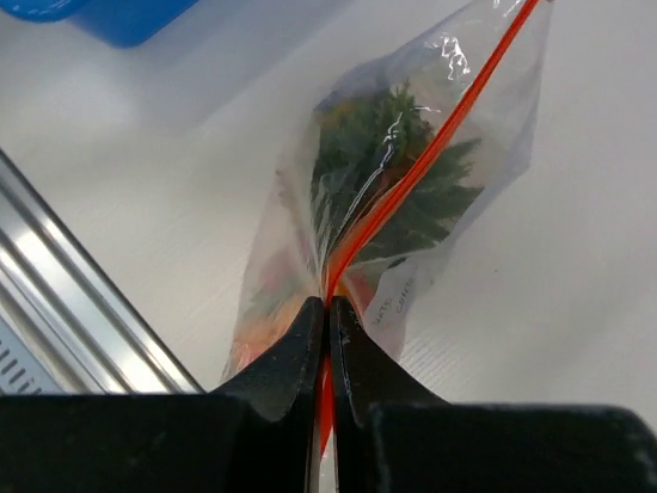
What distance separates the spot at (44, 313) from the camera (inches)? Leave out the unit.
16.5
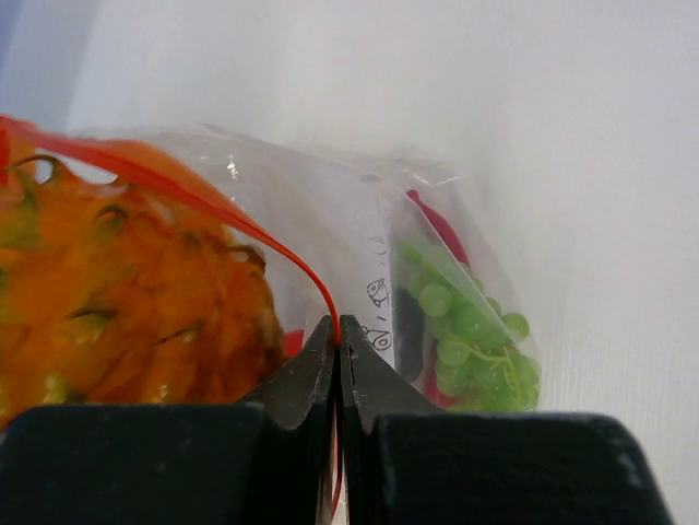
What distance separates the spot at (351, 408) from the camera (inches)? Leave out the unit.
3.0
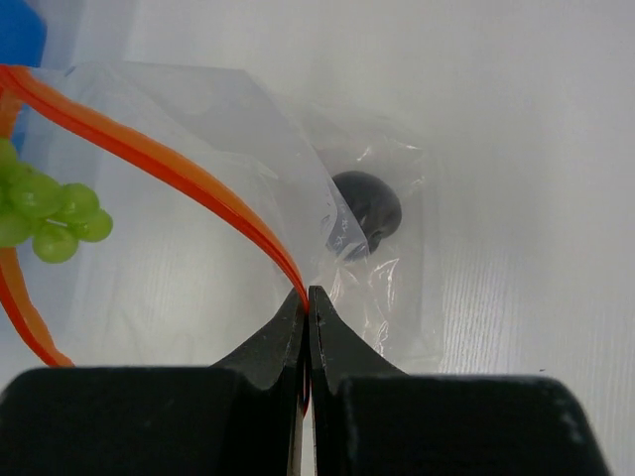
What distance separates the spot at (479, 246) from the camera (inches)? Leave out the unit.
12.0
